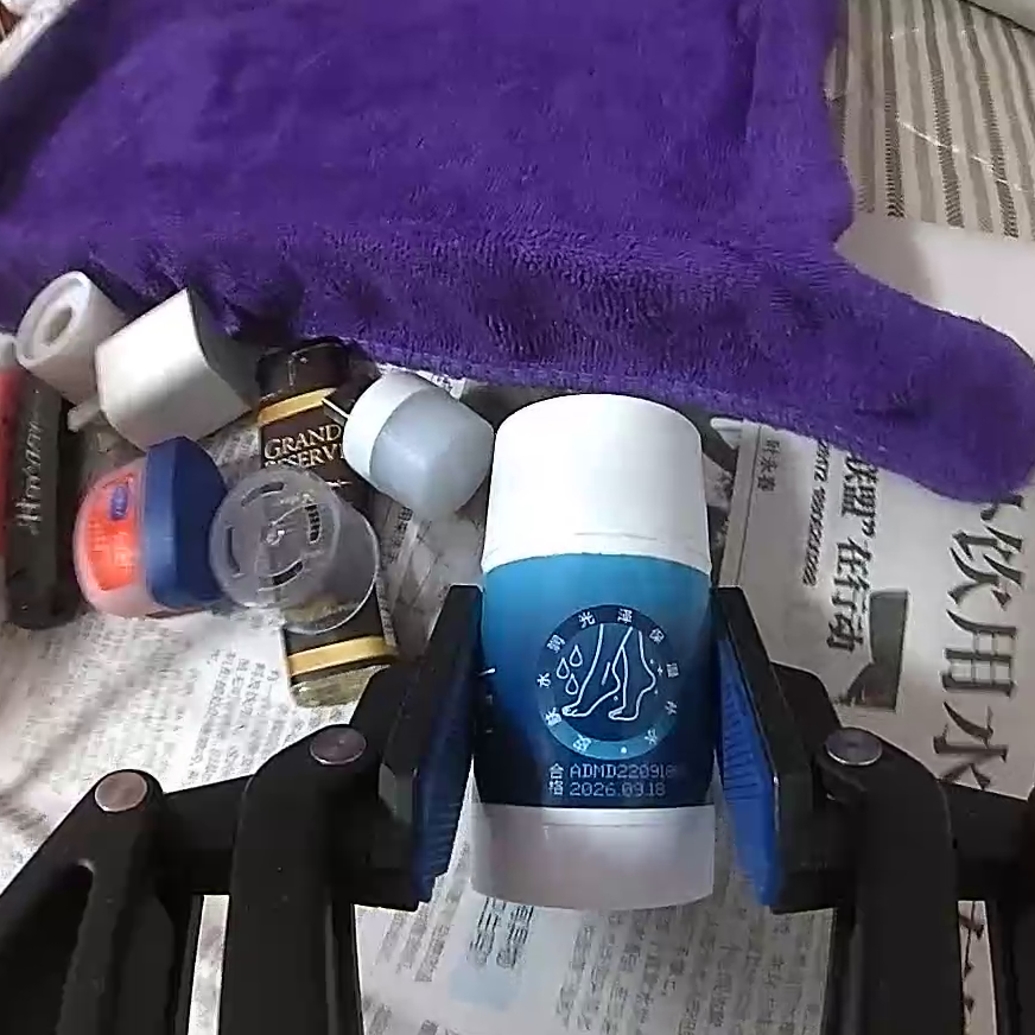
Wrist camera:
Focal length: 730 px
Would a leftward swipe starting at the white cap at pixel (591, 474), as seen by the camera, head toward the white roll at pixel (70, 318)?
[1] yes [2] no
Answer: [1] yes
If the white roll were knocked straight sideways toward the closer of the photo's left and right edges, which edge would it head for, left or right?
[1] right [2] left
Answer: [2] left
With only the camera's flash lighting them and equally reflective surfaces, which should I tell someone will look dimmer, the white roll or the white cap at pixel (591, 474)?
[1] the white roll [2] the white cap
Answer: [1] the white roll
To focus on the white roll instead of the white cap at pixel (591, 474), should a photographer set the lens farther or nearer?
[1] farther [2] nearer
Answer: [1] farther
